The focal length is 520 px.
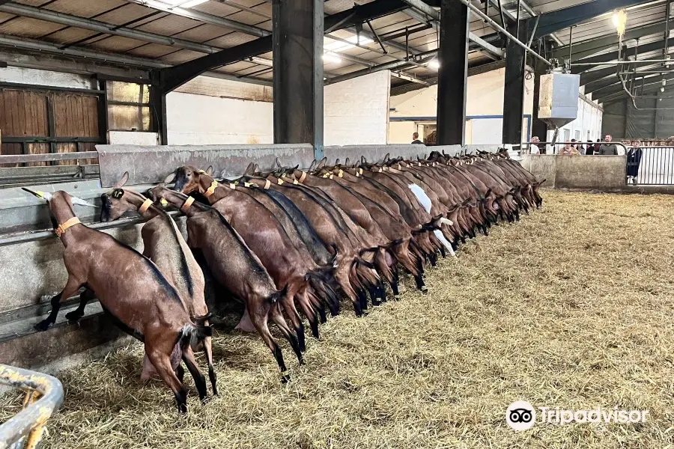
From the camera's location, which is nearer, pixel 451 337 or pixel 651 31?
pixel 451 337

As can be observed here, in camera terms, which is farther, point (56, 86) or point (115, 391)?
point (56, 86)

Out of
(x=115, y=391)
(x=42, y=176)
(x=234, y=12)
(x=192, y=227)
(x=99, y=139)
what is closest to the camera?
(x=115, y=391)

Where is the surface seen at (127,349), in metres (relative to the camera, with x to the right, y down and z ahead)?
(-1.24, 0.74, 3.10)

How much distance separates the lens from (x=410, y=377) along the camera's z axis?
9.30 feet

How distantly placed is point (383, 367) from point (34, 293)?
193cm

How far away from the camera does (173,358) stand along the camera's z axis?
2473 mm

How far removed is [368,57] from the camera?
15.9 metres

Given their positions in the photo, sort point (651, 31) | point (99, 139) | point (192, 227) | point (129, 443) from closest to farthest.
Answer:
point (129, 443) → point (192, 227) → point (99, 139) → point (651, 31)

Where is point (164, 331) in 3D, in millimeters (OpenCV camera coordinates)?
(-781, 486, 2373)

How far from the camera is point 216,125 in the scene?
1466cm

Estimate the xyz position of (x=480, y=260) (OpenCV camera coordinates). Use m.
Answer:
(1.51, 0.38, 5.51)

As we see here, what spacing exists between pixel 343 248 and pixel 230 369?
4.22ft

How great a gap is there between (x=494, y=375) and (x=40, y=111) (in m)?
10.7

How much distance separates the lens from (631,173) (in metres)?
13.5

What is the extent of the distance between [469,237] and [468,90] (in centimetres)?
1415

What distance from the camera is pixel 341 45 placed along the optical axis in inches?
544

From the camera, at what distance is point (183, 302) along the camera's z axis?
247 cm

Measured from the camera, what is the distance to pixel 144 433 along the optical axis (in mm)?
2285

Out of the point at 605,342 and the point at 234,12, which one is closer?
the point at 605,342

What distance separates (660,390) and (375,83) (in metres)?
15.6

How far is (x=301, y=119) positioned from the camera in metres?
5.92

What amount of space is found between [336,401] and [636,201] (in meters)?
10.7
